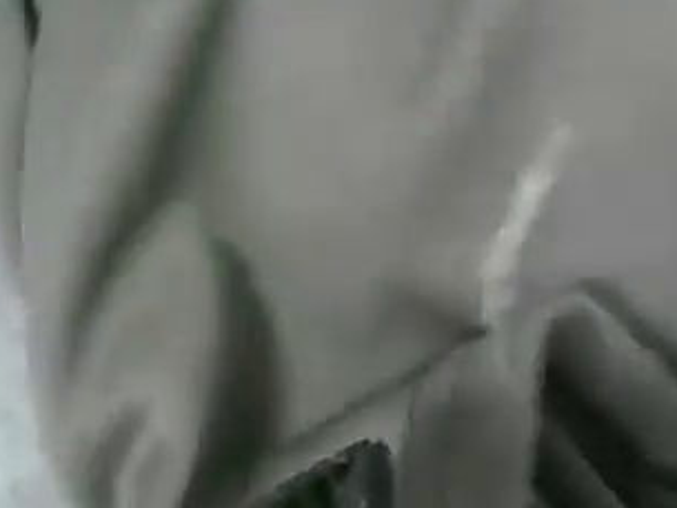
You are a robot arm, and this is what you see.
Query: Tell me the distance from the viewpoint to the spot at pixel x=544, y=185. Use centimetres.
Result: approx. 18.6 cm
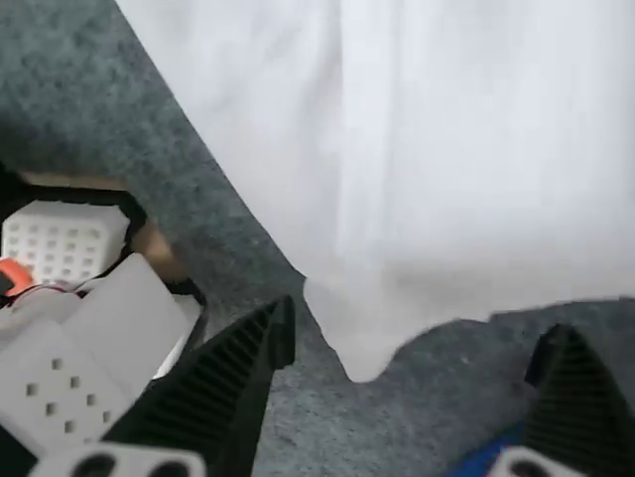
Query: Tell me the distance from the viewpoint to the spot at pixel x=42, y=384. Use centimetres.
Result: approx. 13.8 cm
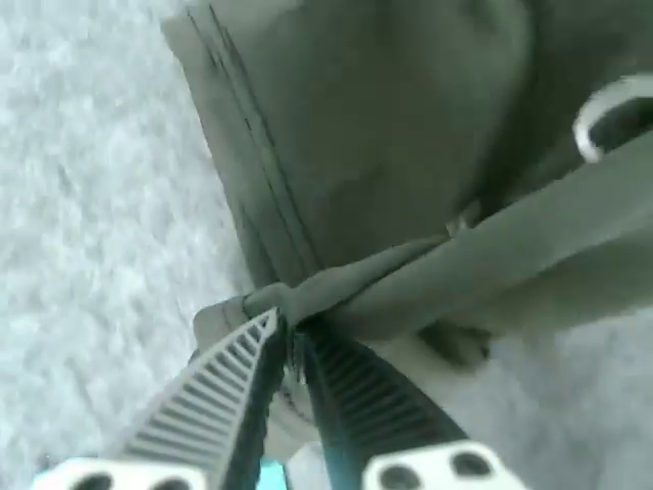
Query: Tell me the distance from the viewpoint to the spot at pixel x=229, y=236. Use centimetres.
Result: approx. 18.6 cm
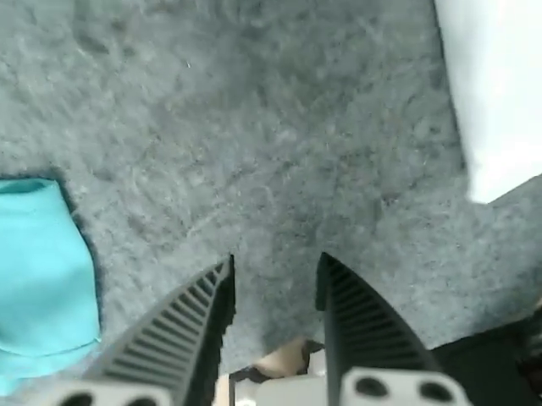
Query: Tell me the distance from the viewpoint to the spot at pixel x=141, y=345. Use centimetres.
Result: approx. 8.7 cm
